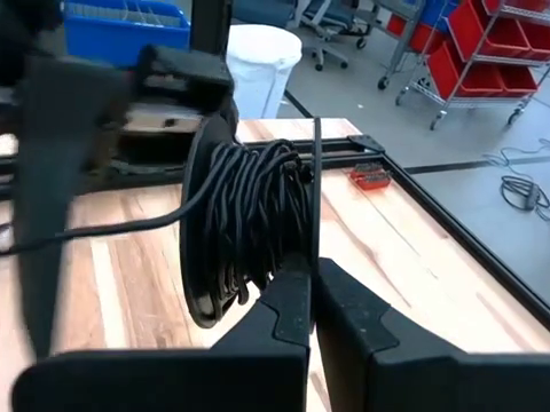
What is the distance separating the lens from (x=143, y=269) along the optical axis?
434 millimetres

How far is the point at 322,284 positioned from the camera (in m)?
0.09

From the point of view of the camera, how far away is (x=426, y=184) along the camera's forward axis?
2.35 m

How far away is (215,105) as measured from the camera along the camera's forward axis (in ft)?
0.50

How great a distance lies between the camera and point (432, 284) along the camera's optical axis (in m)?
0.52

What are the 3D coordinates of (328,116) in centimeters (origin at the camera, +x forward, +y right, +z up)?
(278.3, 40.0, 67.4)

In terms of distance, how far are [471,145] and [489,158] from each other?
17.9 centimetres

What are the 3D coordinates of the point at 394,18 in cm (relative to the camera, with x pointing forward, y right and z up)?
(344.3, 111.9, 175.0)

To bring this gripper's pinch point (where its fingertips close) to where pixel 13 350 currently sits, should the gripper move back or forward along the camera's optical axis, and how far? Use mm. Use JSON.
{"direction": "forward", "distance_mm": 226}

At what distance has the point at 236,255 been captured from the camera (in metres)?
0.12

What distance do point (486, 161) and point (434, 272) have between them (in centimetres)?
268.6

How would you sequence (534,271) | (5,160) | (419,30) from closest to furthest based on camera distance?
(5,160)
(534,271)
(419,30)

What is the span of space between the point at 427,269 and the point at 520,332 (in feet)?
0.46

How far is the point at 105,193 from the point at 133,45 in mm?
1493

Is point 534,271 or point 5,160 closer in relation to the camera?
point 5,160

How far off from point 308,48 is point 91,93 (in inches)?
151.30

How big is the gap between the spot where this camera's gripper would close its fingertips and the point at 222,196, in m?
0.04

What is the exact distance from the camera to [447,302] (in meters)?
0.50

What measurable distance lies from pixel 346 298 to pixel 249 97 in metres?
1.79

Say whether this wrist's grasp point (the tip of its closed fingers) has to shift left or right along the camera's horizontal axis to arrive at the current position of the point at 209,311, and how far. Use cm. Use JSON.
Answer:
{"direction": "left", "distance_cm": 3.4}

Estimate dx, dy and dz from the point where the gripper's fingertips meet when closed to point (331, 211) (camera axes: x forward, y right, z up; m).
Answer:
(0.490, 0.081, 0.011)

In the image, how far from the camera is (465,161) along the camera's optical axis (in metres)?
2.73

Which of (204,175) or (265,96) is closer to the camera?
(204,175)

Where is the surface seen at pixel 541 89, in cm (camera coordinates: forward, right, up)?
(466.2, 339.2, 148.1)

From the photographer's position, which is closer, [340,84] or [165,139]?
[165,139]

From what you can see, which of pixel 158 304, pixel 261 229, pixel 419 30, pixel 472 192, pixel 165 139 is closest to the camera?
pixel 261 229

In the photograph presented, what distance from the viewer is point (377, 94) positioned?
334.4 centimetres
